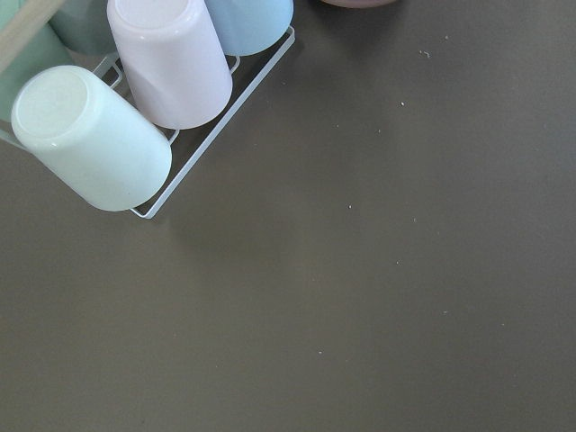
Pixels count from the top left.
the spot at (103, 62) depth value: 41 centimeters
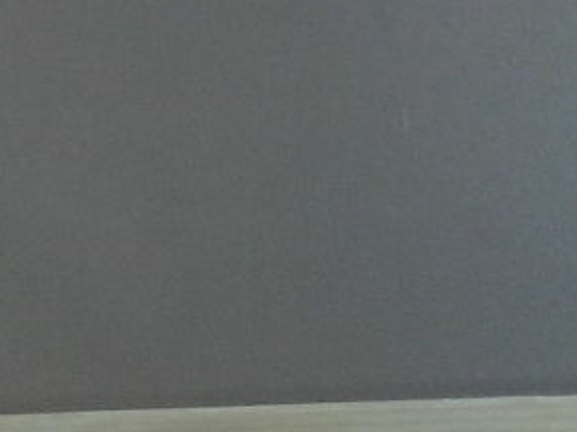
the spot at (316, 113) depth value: 23 centimeters
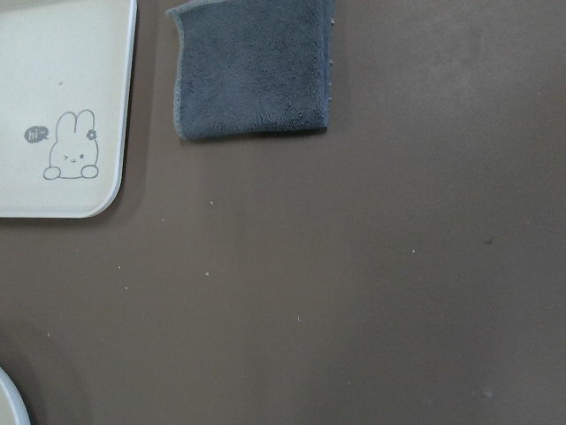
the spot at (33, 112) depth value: 39 centimeters
